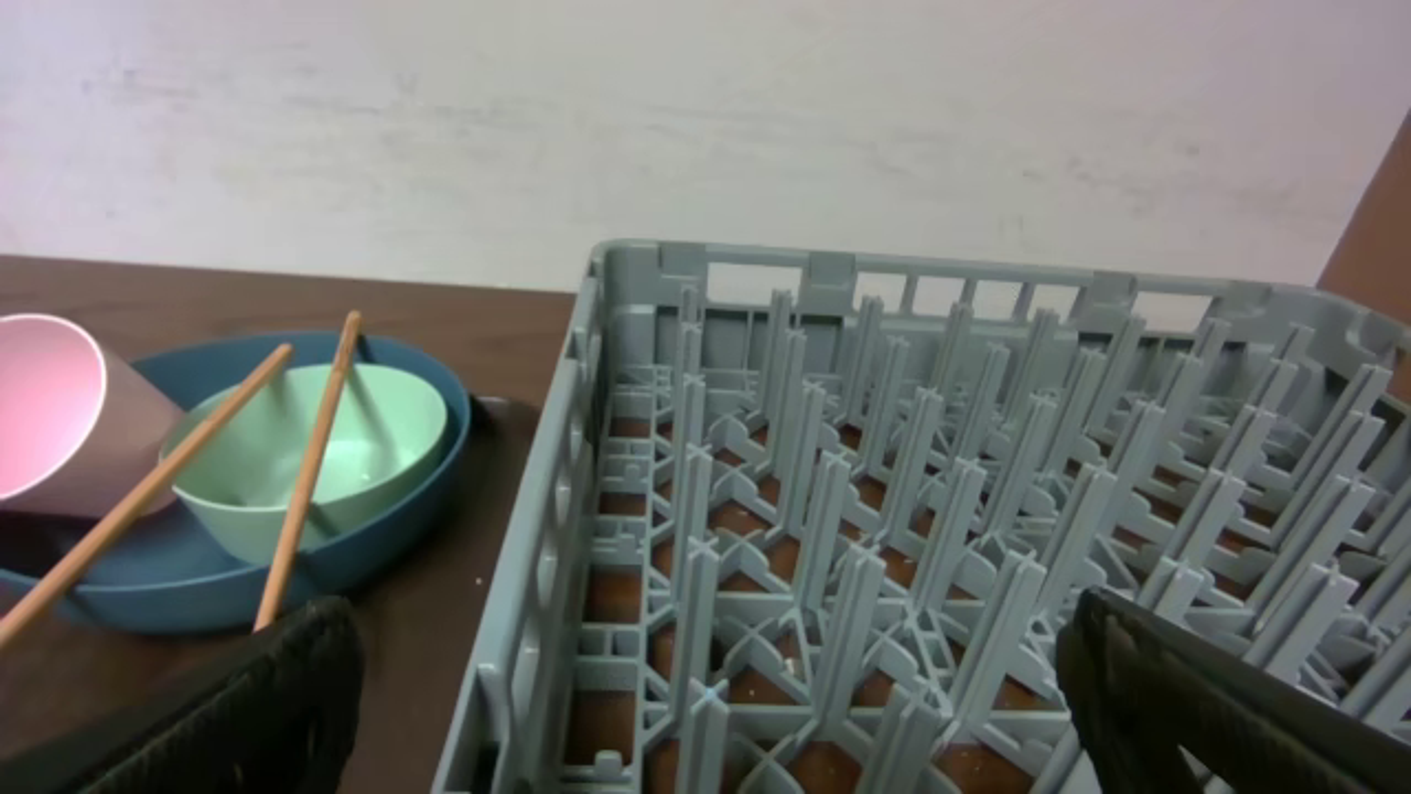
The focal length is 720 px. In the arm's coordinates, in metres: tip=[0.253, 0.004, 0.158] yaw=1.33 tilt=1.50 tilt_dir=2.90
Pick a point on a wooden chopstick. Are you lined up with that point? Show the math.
Wooden chopstick: at (104, 532)
Spot straight below the gripper: below the picture
Offset right in the picture ≈ -0.207 m
Offset up in the picture ≈ 0.129 m
Picture right, in the arm's axes = (cos(yaw), sin(yaw)) = (cos(1.33), sin(1.33)) = (0.238, 0.971)
Picture up, in the arm's axes = (-sin(yaw), cos(yaw)) = (-0.971, 0.238)
Move = offset right × picture right + offset up × picture up = -0.207 × (0.238, 0.971) + 0.129 × (-0.971, 0.238) = (-0.175, -0.170) m
Goal = tip + move = (0.253, 0.004) + (-0.175, -0.170) = (0.078, -0.166) m
Distance to move = √((-0.175)² + (-0.170)²) = 0.244 m
Lined up (within 0.02 m)? 0.244 ≥ 0.02, so no
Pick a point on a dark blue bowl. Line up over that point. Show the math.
Dark blue bowl: at (208, 583)
Spot straight below the gripper: below the picture
Offset right in the picture ≈ -0.170 m
Offset up in the picture ≈ 0.121 m
Picture right, in the arm's axes = (cos(yaw), sin(yaw)) = (cos(1.33), sin(1.33)) = (0.238, 0.971)
Picture up, in the arm's axes = (-sin(yaw), cos(yaw)) = (-0.971, 0.238)
Move = offset right × picture right + offset up × picture up = -0.170 × (0.238, 0.971) + 0.121 × (-0.971, 0.238) = (-0.158, -0.136) m
Goal = tip + move = (0.253, 0.004) + (-0.158, -0.136) = (0.095, -0.132) m
Distance to move = √((-0.158)² + (-0.136)²) = 0.208 m
Already lined up (within 0.02 m)? 0.208 ≥ 0.02, so no
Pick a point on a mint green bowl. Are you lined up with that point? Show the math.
Mint green bowl: at (232, 486)
Spot straight below the gripper: below the picture
Offset right in the picture ≈ -0.218 m
Offset up in the picture ≈ 0.209 m
Picture right, in the arm's axes = (cos(yaw), sin(yaw)) = (cos(1.33), sin(1.33)) = (0.238, 0.971)
Picture up, in the arm's axes = (-sin(yaw), cos(yaw)) = (-0.971, 0.238)
Move = offset right × picture right + offset up × picture up = -0.218 × (0.238, 0.971) + 0.209 × (-0.971, 0.238) = (-0.255, -0.162) m
Goal = tip + move = (0.253, 0.004) + (-0.255, -0.162) = (-0.002, -0.158) m
Distance to move = √((-0.255)² + (-0.162)²) = 0.302 m
Lined up (within 0.02 m)? 0.302 ≥ 0.02, so no
